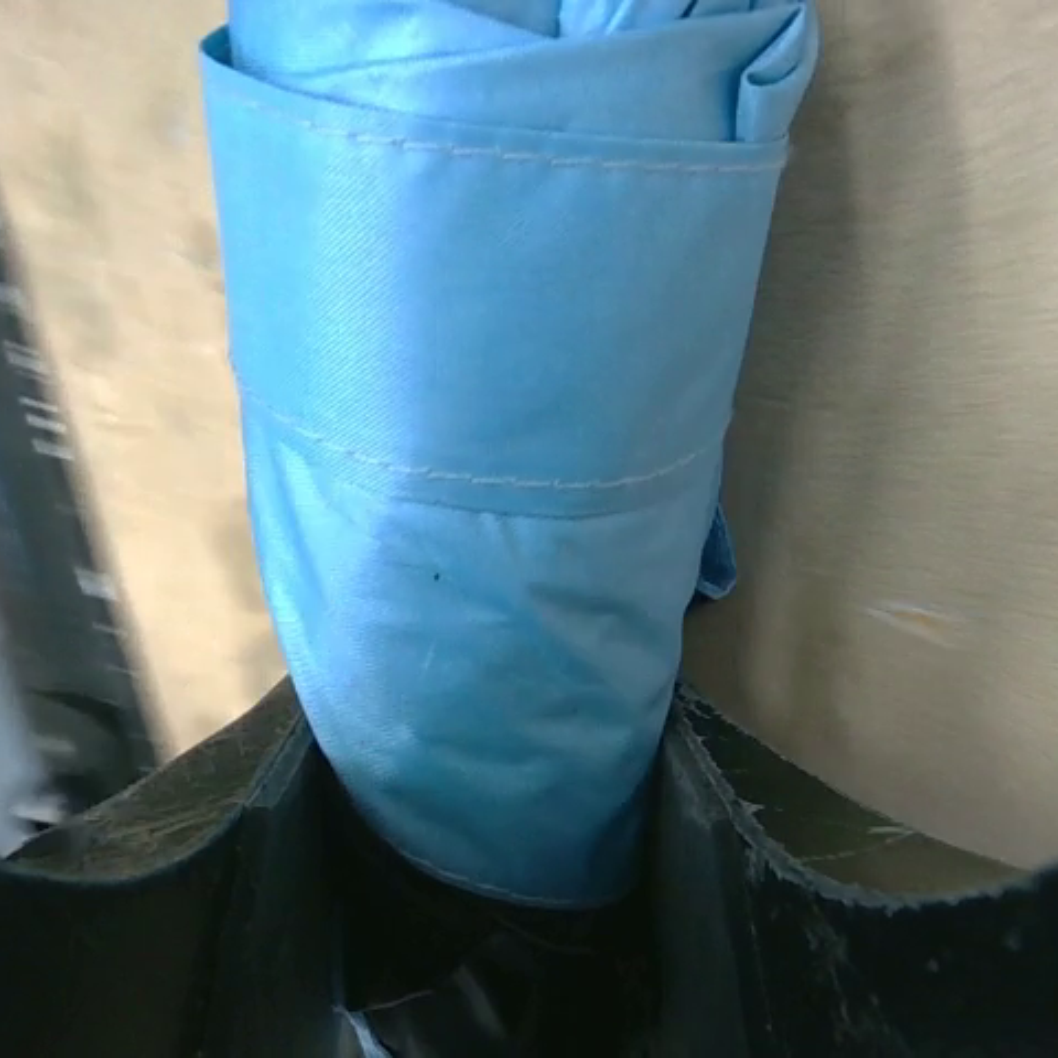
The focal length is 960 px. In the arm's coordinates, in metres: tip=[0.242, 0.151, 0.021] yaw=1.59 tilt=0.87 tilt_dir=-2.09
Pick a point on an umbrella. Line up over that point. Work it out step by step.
Umbrella: at (499, 159)
Going straight down, the gripper lands at: (585, 663)
Error right in the image ~ 0.025 m (as if seen from straight overhead; perspective puts the point's pixel left of the landing spot)
Error up in the image ~ 0.081 m
Image right, in the arm's axes = (cos(yaw), sin(yaw)) = (cos(1.59), sin(1.59)) = (-0.019, 1.000)
Image up, in the arm's axes = (-sin(yaw), cos(yaw)) = (-1.000, -0.019)
Move = error right * image right + error up * image up = 0.025 * (-0.019, 1.000) + 0.081 * (-1.000, -0.019) = (-0.081, 0.023) m
Goal = tip + move = (0.242, 0.151) + (-0.081, 0.023) = (0.161, 0.174) m
Length of the move = sqrt((-0.081)**2 + 0.023**2) = 0.084 m
Lined up to begin with (within 0.02 m)? 0.084 >= 0.02, so no
